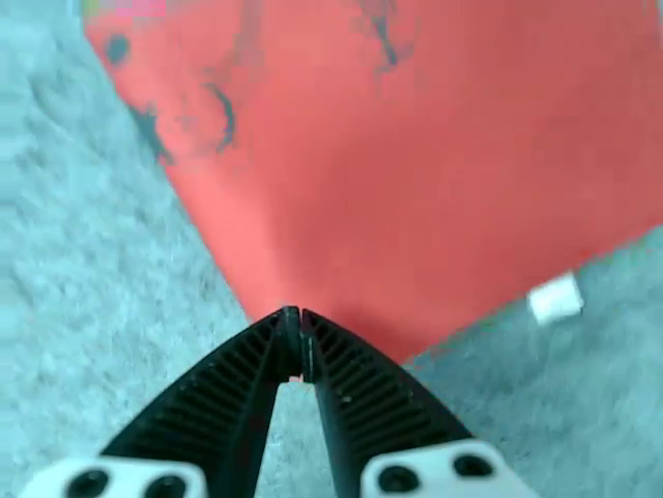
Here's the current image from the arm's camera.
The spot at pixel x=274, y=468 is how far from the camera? 19.8 centimeters
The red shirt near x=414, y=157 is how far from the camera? 17.6 centimeters
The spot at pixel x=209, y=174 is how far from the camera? 17.8 centimeters
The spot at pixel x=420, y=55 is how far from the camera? 17.4 centimeters
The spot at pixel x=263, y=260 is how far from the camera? 18.0 centimeters
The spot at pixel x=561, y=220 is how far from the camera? 18.3 centimeters
